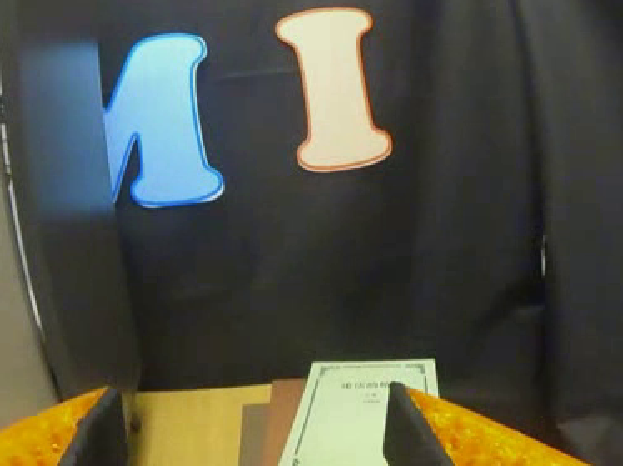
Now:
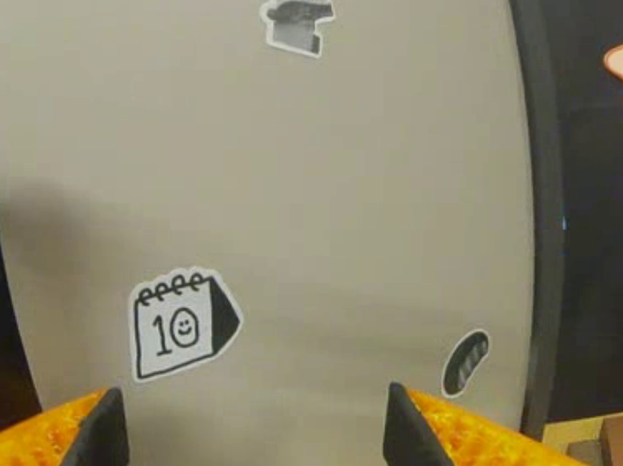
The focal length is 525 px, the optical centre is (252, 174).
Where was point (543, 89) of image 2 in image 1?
[7, 39]
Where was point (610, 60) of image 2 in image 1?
[281, 29]
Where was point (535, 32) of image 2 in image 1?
out of view
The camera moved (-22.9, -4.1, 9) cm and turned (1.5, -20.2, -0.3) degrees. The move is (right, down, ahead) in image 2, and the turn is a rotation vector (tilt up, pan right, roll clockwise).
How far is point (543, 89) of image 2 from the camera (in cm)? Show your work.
Same point in image 1: (7, 39)
Lens distortion: too large to triangulate
Estimated depth ~ 28.9 cm
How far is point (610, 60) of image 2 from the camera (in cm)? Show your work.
Same point in image 1: (281, 29)
Lens distortion: too large to triangulate
Estimated depth ~ 65.5 cm
